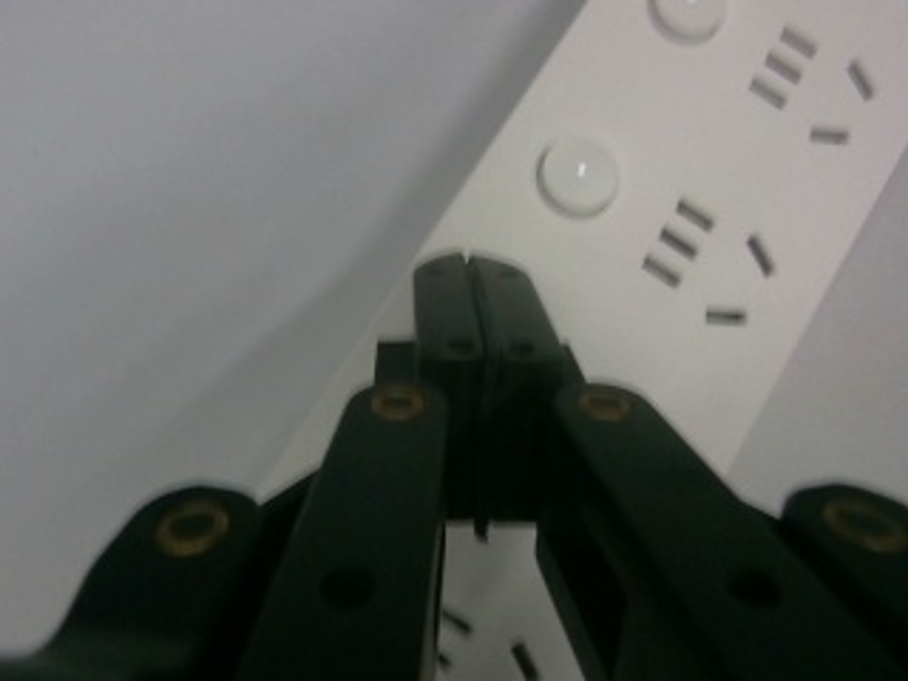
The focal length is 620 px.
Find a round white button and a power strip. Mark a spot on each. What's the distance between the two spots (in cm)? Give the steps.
Round white button: at (580, 174), depth ≈ 11.5 cm
Power strip: at (679, 177), depth ≈ 11.7 cm
Difference in the image plane ≈ 2.0 cm
Depth difference = 11.7 - 11.5 = 0.2 cm
Distance = √(difference in the image plane² + depth difference²) = √(2.0² + 0.2²) = 2.0 cm
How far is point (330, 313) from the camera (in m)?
0.139
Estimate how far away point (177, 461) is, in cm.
13.3
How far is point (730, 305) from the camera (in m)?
0.115
